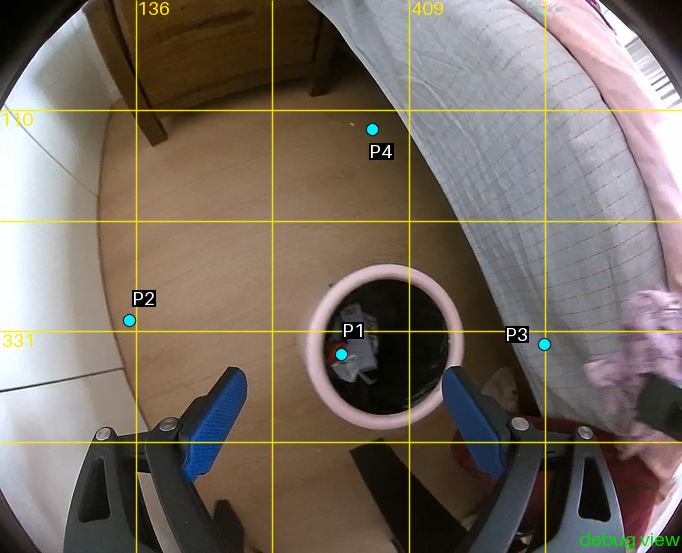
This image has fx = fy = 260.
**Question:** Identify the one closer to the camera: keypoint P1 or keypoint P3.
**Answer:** keypoint P3

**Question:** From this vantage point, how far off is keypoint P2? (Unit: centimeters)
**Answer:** 41.0 centimetres

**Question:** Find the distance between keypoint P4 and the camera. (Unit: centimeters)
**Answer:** 57.3 centimetres

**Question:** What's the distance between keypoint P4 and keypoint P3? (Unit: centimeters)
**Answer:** 60.8 centimetres

